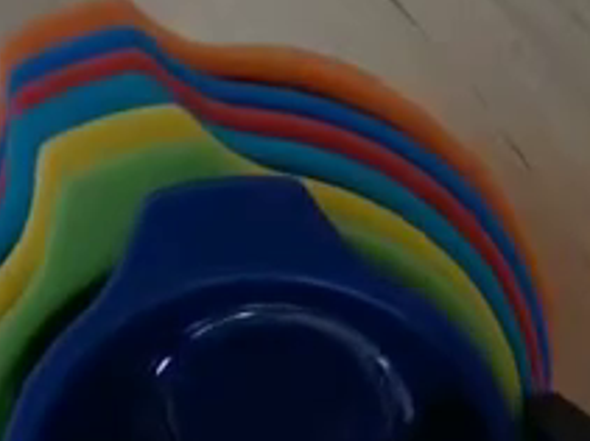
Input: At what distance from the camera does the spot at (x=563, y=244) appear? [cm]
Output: 15.5 cm.
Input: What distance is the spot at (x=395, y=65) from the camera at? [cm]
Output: 17.4 cm.
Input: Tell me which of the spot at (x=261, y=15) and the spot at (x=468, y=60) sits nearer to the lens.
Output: The spot at (x=468, y=60).
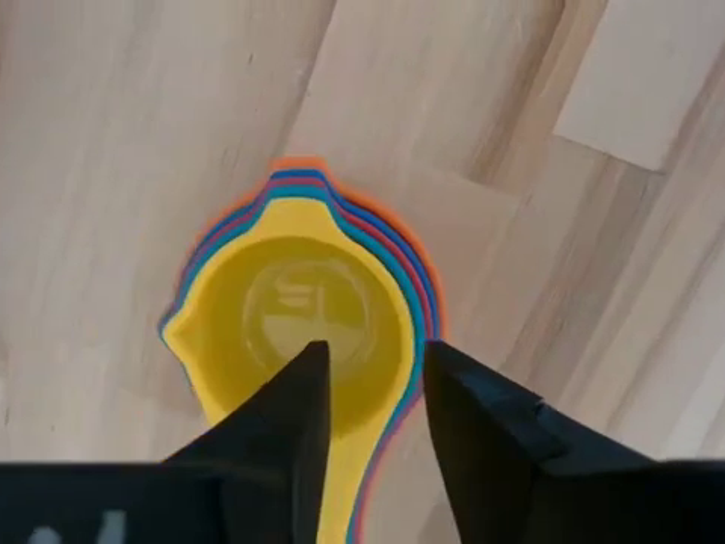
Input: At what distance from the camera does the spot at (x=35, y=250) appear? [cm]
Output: 21.0 cm.
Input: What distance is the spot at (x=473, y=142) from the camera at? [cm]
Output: 19.1 cm.
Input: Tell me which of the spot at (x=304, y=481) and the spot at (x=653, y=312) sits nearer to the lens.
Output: The spot at (x=304, y=481).
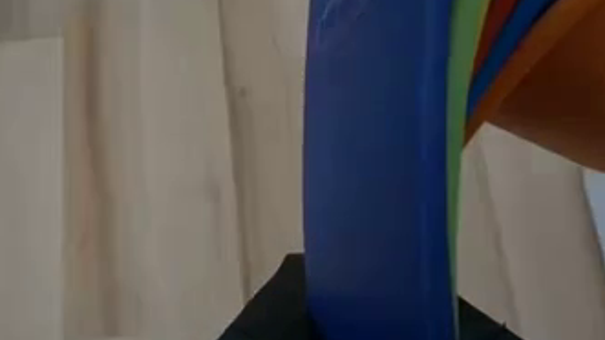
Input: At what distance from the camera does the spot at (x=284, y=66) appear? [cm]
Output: 34.3 cm.
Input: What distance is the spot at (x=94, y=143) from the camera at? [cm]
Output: 32.7 cm.
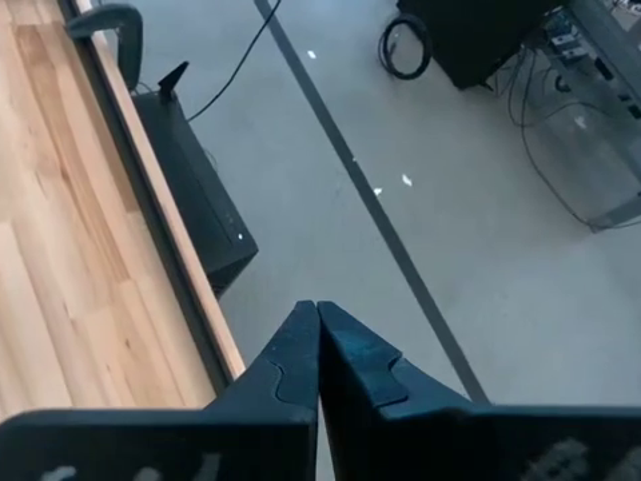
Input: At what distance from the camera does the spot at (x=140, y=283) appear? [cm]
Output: 46.2 cm.
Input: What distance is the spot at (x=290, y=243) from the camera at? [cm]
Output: 156.7 cm.
